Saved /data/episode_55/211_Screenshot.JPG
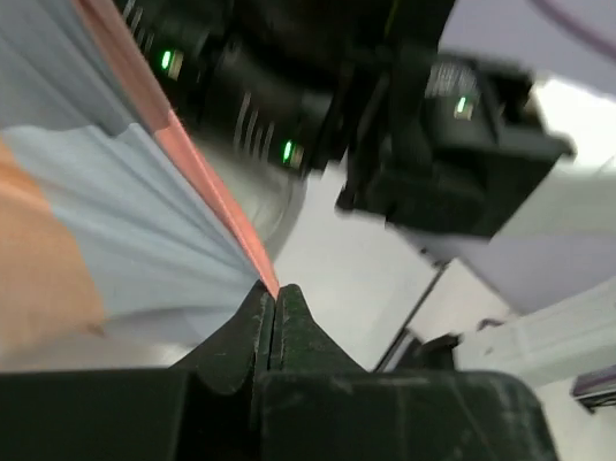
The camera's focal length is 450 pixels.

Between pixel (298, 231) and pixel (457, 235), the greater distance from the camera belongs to pixel (298, 231).
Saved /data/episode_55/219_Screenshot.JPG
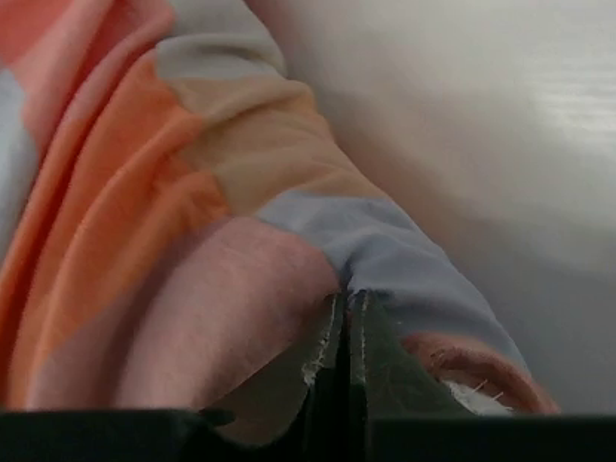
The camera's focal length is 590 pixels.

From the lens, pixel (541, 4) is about 20.2 cm away.
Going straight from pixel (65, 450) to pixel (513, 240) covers 20.8 cm.
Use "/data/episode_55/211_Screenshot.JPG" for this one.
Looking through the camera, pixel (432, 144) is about 16.9 cm away.
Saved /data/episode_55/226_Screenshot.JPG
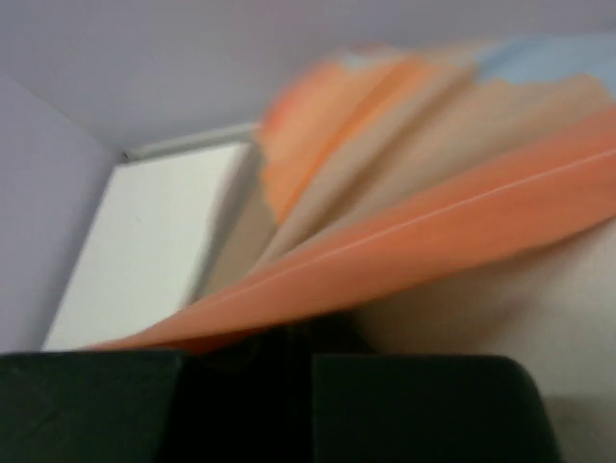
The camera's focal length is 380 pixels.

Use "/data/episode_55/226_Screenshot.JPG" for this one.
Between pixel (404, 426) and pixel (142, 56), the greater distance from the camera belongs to pixel (142, 56).
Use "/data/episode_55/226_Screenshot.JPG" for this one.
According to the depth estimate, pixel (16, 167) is 65.1 cm from the camera.
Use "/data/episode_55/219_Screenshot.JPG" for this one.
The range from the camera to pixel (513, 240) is 22.1 cm.
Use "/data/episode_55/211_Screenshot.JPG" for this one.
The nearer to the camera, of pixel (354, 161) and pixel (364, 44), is pixel (364, 44).
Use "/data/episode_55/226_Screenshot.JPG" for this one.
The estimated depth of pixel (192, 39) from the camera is 48.4 cm.
